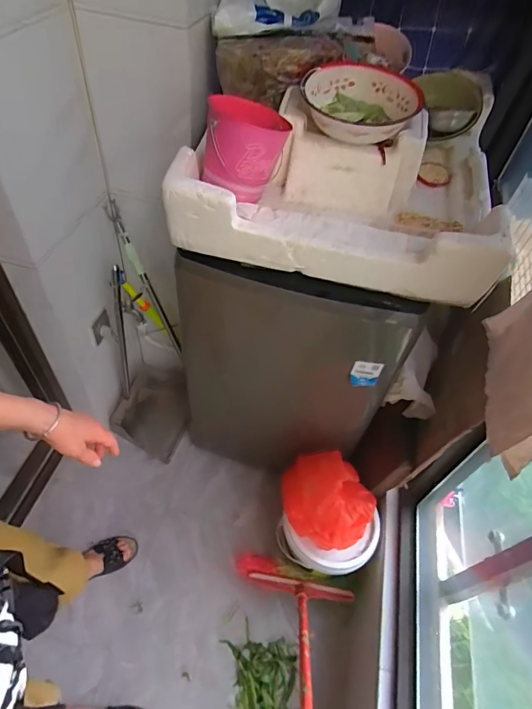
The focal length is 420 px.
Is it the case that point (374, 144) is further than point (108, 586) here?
No

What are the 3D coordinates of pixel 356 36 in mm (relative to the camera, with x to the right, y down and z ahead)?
(190, -667, 882)

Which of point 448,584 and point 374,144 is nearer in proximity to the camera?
point 374,144

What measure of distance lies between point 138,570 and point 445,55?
61.27 inches

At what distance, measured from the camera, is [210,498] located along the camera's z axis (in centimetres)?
143.6

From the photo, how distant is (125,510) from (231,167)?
1109 millimetres

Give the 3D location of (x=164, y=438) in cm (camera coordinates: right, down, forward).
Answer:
(-37.0, 31.0, 154.3)

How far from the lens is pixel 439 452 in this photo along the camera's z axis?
941 mm

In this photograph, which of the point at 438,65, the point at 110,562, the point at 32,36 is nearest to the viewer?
the point at 32,36

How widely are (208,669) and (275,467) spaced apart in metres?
0.582

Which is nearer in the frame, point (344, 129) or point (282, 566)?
point (344, 129)

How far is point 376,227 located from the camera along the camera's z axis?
811mm

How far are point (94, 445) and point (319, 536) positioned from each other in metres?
0.638

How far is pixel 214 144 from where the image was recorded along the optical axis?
740 millimetres

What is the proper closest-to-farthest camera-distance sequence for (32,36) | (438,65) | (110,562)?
(32,36)
(438,65)
(110,562)

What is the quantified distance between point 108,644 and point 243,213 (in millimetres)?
1146

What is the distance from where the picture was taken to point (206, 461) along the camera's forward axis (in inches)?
59.22

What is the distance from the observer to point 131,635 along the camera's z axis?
1.130 metres

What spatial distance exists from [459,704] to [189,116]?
1.568 metres

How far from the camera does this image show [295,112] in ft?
2.763

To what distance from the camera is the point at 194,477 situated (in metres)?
1.480

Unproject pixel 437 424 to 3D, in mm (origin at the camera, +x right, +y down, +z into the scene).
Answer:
(420, 171, 1029)

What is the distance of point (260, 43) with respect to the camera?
83.9cm
